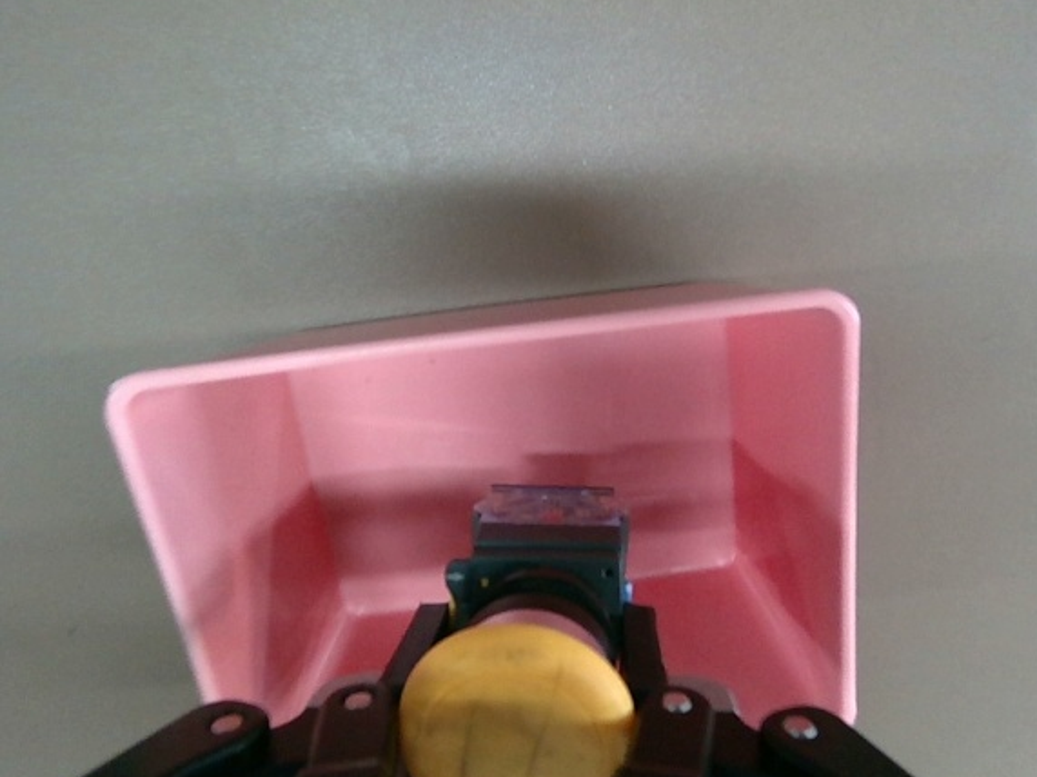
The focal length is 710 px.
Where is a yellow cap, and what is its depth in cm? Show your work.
Pixel: (514, 716)
Edge pixels: (400, 725), (631, 725)
Apparent size = 631 − 400 = 231 px
Real size ≈ 3.7 cm
Distance from the camera = focal length × real size ÷ apparent size = 710 × 3.7 ÷ 231 = 11.4 cm
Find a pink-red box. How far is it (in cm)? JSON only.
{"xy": [309, 472], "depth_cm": 20.5}
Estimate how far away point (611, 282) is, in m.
0.202
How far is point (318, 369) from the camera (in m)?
0.197
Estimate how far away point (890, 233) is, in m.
0.205
